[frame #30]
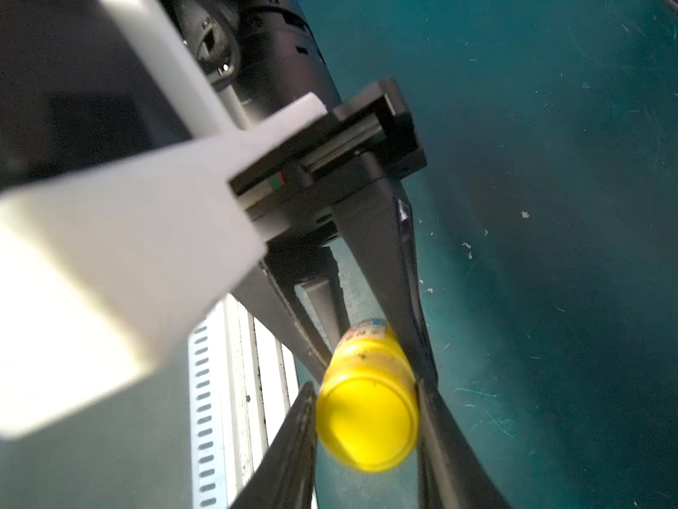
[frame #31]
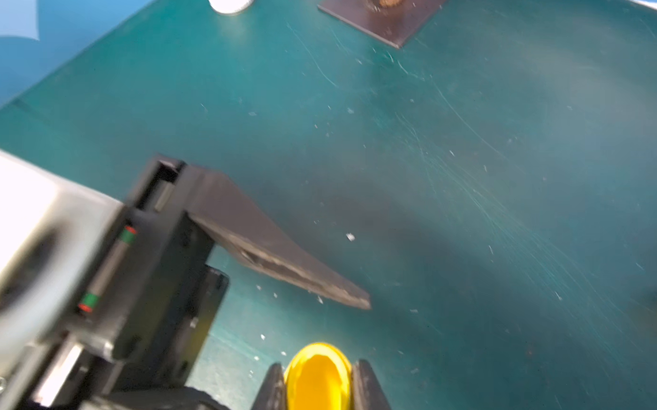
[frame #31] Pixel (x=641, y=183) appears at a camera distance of 32.7 centimetres.
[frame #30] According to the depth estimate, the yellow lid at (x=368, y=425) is 8.6 centimetres from the camera.
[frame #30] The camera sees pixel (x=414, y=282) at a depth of 10.0 centimetres.
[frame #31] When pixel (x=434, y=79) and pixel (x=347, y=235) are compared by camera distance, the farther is pixel (x=434, y=79).
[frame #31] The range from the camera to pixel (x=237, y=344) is 28.0 centimetres.
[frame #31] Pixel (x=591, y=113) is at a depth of 36.5 centimetres.
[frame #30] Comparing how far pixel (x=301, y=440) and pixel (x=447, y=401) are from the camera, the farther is pixel (x=447, y=401).
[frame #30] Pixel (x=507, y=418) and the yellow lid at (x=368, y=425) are 20.5 centimetres apart.
